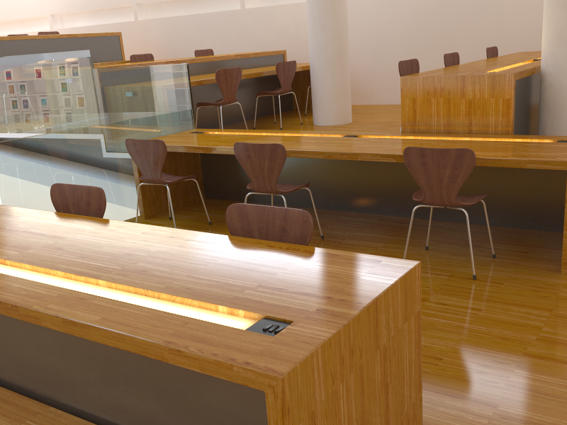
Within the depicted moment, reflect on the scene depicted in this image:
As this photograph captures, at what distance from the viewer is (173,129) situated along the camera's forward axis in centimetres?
529

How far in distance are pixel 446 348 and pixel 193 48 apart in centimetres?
828

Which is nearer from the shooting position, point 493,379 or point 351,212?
point 493,379

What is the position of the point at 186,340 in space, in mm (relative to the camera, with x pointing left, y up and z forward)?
(231, -305, 1494)

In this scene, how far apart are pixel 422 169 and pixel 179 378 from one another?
2.15 metres

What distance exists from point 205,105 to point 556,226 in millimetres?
3394

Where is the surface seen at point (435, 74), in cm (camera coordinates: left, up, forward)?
(-103, 93, 426)

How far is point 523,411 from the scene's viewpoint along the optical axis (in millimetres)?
2116

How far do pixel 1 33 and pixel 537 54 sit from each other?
1079 centimetres

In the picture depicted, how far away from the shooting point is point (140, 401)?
5.30 feet

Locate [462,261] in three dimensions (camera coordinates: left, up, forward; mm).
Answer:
(-1021, -281, 3559)

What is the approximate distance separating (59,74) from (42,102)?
402 mm

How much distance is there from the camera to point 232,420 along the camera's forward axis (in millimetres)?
1435

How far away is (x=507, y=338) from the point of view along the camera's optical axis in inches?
104

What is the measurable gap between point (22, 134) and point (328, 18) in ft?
11.0

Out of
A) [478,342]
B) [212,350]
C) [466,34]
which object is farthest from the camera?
[466,34]

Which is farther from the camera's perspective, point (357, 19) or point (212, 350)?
point (357, 19)

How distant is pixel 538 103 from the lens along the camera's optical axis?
4575 millimetres

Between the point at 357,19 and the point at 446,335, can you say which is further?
the point at 357,19

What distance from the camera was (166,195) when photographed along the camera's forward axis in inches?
203

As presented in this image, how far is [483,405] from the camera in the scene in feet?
7.12

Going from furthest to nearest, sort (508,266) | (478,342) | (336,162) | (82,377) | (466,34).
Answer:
(466,34), (336,162), (508,266), (478,342), (82,377)

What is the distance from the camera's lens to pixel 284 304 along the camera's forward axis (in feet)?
5.42
